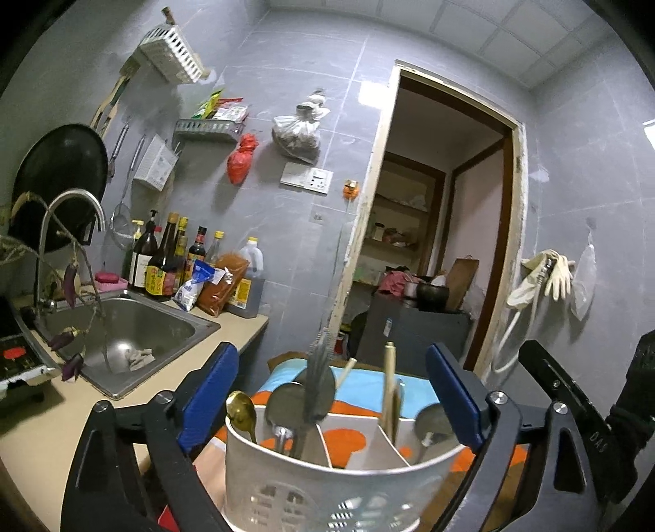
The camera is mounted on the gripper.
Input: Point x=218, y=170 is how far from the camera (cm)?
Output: 82.0 cm
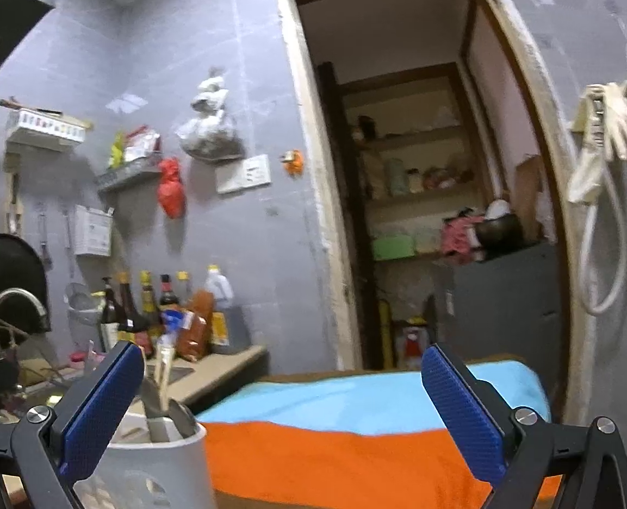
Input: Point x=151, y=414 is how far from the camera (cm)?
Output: 24.2 cm
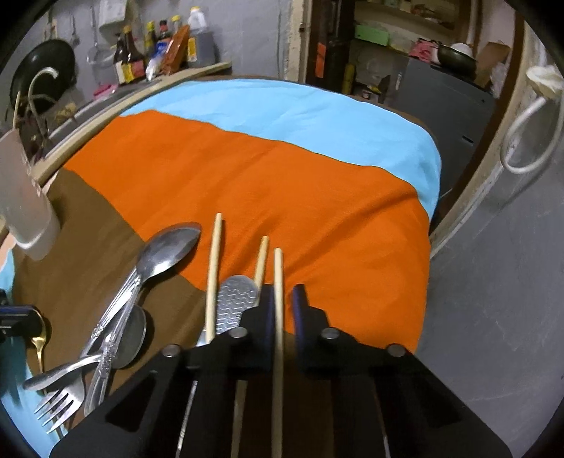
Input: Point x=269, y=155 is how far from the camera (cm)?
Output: 19.3 cm
